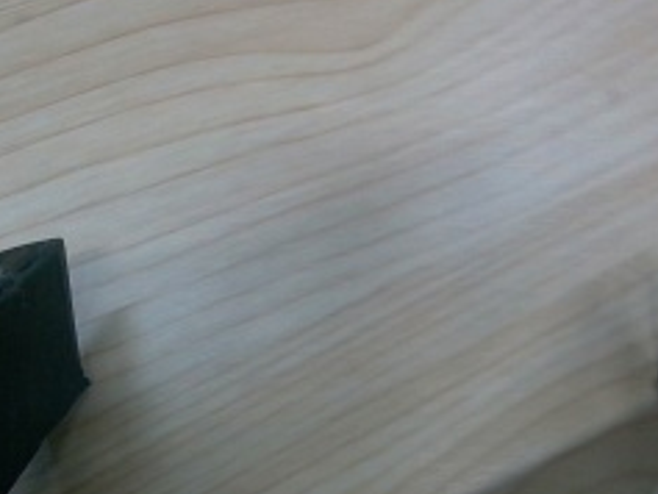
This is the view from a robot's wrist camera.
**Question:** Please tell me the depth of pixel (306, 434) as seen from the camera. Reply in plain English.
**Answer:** Pixel (306, 434) is at a depth of 93 mm.

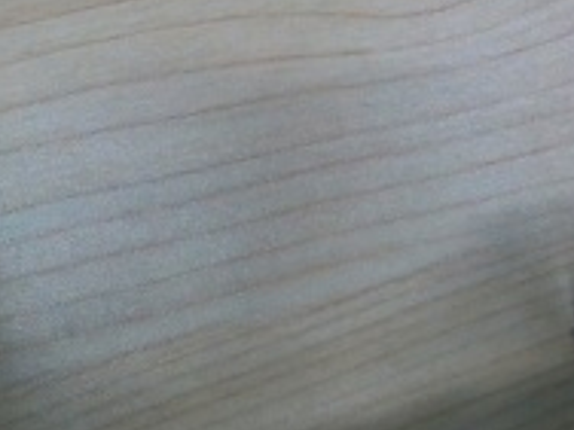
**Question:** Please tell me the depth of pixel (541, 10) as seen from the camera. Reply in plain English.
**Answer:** Pixel (541, 10) is at a depth of 126 mm.

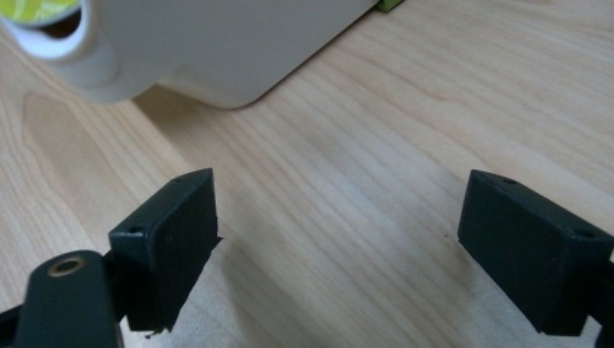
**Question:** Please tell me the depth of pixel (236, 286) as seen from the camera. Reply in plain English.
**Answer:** Pixel (236, 286) is at a depth of 101 mm.

